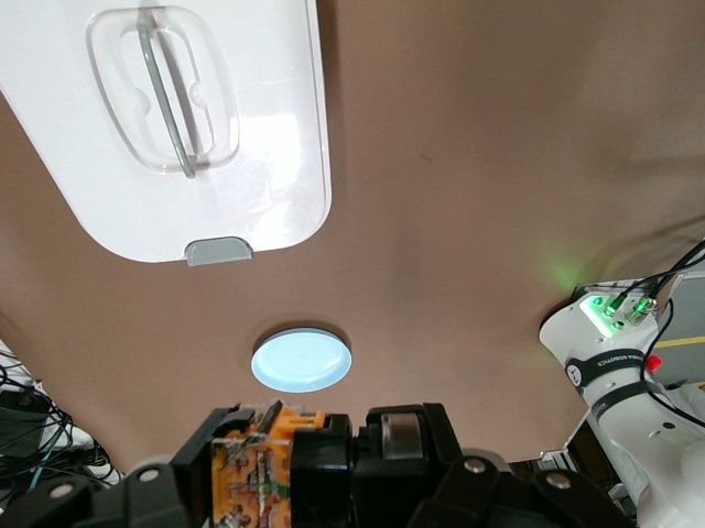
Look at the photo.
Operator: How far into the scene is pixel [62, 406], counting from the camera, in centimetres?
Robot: 82
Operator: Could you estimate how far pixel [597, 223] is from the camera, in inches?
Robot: 27
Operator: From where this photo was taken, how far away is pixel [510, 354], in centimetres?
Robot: 89
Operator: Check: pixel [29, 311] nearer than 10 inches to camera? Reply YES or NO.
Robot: NO.
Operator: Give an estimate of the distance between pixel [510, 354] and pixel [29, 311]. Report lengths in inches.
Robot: 34
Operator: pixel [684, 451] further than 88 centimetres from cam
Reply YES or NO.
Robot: NO.
